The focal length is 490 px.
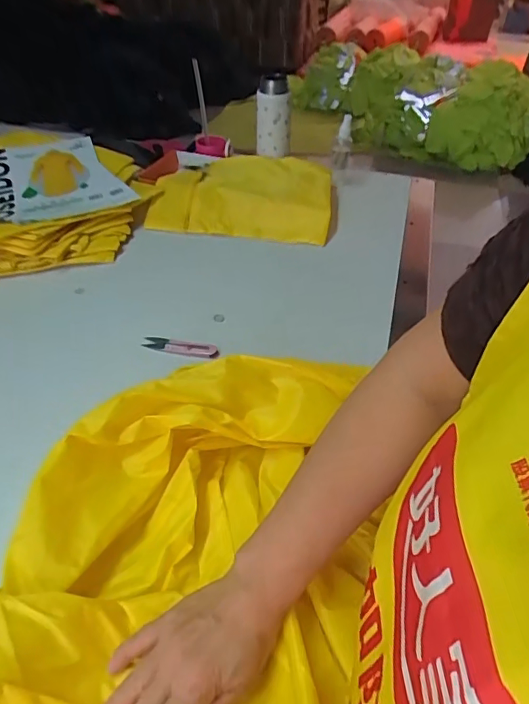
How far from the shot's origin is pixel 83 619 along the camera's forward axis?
377mm

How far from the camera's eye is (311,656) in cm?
38.2

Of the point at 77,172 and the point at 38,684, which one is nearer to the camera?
the point at 38,684

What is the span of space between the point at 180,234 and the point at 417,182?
0.521 m

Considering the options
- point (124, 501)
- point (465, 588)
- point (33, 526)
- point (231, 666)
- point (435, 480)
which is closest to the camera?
point (465, 588)

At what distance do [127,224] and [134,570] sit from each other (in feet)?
1.985

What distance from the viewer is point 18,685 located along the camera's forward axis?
0.342m

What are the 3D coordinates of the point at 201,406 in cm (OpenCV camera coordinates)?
(-6.1, 5.3, 47.8)

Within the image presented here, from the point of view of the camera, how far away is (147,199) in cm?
90.1

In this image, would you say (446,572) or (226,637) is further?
(226,637)

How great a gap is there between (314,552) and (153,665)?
14.0 centimetres

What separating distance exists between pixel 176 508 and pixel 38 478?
124mm

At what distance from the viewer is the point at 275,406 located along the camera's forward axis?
1.595 feet

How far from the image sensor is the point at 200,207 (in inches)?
35.03

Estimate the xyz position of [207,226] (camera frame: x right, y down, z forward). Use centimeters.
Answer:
(-10.1, -22.4, 87.4)

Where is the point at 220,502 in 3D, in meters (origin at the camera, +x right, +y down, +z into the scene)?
(-0.041, 0.143, 0.464)

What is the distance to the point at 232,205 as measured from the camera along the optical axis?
0.890m

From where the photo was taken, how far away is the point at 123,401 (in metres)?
0.465

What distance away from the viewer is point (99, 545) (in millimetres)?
416

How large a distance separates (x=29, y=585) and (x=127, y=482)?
0.376ft

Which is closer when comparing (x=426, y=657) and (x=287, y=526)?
(x=426, y=657)

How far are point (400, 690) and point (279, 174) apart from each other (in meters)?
0.902

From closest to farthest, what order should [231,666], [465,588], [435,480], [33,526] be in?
[465,588] < [435,480] < [231,666] < [33,526]
